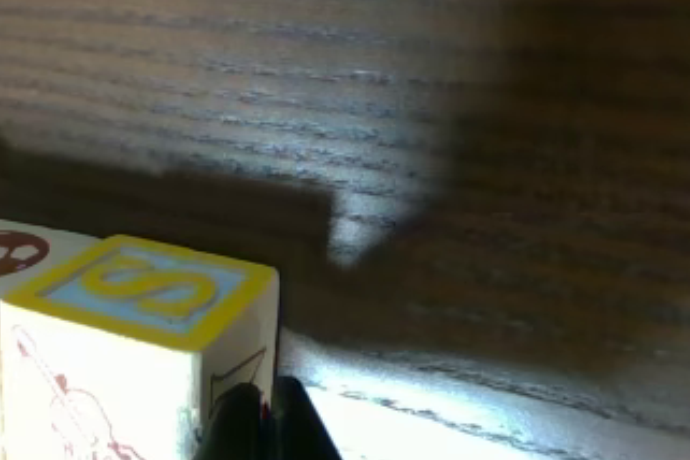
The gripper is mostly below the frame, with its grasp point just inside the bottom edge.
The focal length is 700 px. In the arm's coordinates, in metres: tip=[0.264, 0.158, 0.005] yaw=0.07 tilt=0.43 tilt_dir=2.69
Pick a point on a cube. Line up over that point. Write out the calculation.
Cube: pixel (140, 327)
Spot straight below the gripper: (291, 381)
Offset right in the picture ≈ -0.011 m
Offset up in the picture ≈ 0.019 m
Picture right, in the arm's axes = (cos(yaw), sin(yaw)) = (cos(0.07), sin(0.07)) = (0.998, 0.070)
Picture up, in the arm's axes = (-sin(yaw), cos(yaw)) = (-0.070, 0.998)
Move = offset right * picture right + offset up * picture up = -0.011 * (0.998, 0.070) + 0.019 * (-0.070, 0.998) = (-0.012, 0.018) m
Target = tip + move = (0.264, 0.158) + (-0.012, 0.018) = (0.252, 0.176) m
Distance to move = sqrt((-0.012)^2 + 0.018^2) = 0.022 m
Lined up before the move (within 0.02 m)? 0.022 >= 0.02, so no
